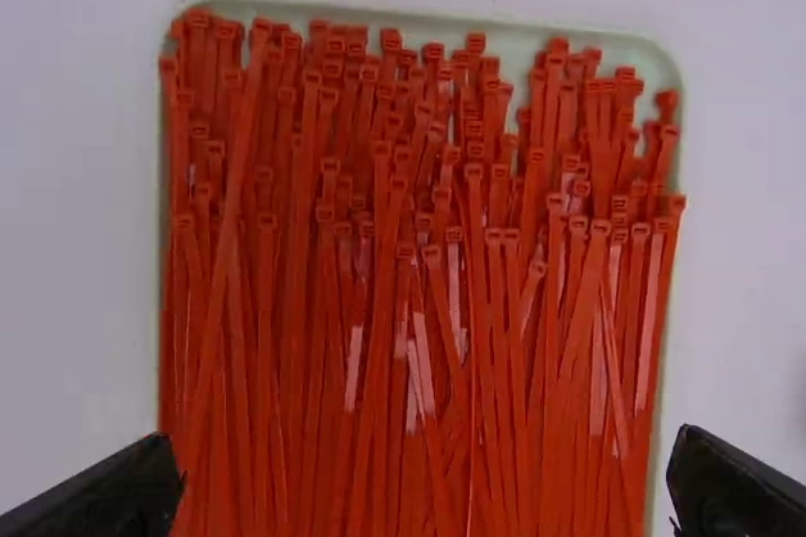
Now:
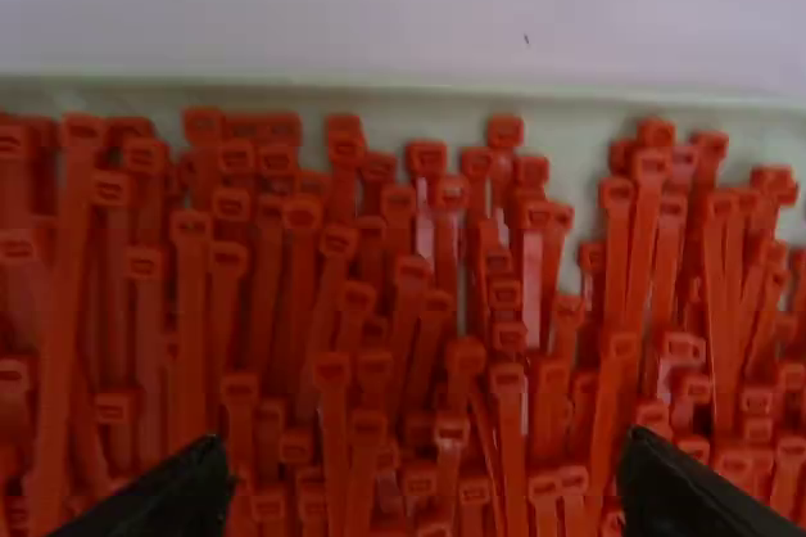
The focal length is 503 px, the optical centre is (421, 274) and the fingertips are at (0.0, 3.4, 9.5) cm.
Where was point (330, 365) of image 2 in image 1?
[380, 148]
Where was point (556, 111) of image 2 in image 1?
[505, 32]
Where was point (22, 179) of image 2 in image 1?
[230, 48]
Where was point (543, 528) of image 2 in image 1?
[493, 260]
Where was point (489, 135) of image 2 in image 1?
[468, 44]
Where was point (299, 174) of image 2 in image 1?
[367, 56]
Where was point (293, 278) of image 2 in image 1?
[361, 108]
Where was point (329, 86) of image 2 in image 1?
[384, 13]
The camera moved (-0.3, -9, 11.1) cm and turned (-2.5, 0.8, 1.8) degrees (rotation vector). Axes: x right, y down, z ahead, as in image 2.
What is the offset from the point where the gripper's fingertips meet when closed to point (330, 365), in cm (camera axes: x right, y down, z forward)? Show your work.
Match in image 1: (380, 148)
Lens distortion: small
With the camera's turn undone = (380, 148) rotated by (2.5, -0.8, -1.8) degrees = (368, 126)
Disparity in y = 126 - 365 = -239 px
Pixels from centre = 126 - 274 = -148 px
Depth = (focal length * move down - pixels from centre * move ahead) / disparity = (503 * (-9) - (-148) * 11.1) / (-239) = (-4527 - (-1642.8)) / (-239) = -2884.2 / (-239) = 12.1 cm
Right of the camera = (x - centre x) * depth / focal length = (330 - 421) * 12.1 / 503 = -2.2 cm
Down from the camera = (y - centre y) * depth / focal length = (365 - 274) * 12.1 / 503 = 2.2 cm
Offset = (right, down, depth) - fingertips = (-2.2, 2.2, 12.1) - (0.0, 3.4, 9.5) = (-2.2, -1.2, 2.6) cm
Between the fingers? no
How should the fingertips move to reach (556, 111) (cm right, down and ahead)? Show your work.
Match in image 1: (505, 32)
Lens distortion: small
With the camera's turn undone = (505, 32) rotated by (2.5, -0.8, -1.8) degrees = (491, 2)
Disparity in y = 2 - 111 = -109 px
Pixels from centre = 2 - 274 = -272 px
Depth = (focal length * move down - pixels from centre * move ahead) / disparity = (503 * (-9) - (-272) * 11.1) / (-109) = (-4527 - (-3019.2)) / (-109) = -1507.8 / (-109) = 13.8 cm
Right of the camera = (x - centre x) * depth / focal length = (556 - 421) * 13.8 / 503 = 3.7 cm
Down from the camera = (y - centre y) * depth / focal length = (111 - 274) * 13.8 / 503 = -4.5 cm
Offset = (right, down, depth) - fingertips = (3.7, -4.5, 13.8) - (0.0, 3.4, 9.5) = (3.7, -7.9, 4.3) cm
Between the fingers? no
